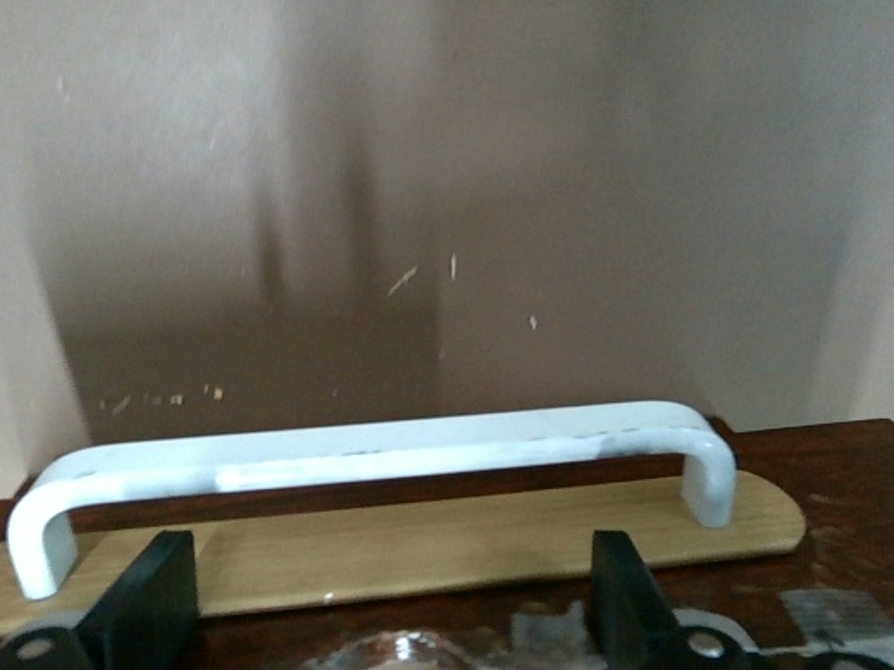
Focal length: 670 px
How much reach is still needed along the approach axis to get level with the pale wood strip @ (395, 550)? Estimated 0.022m.
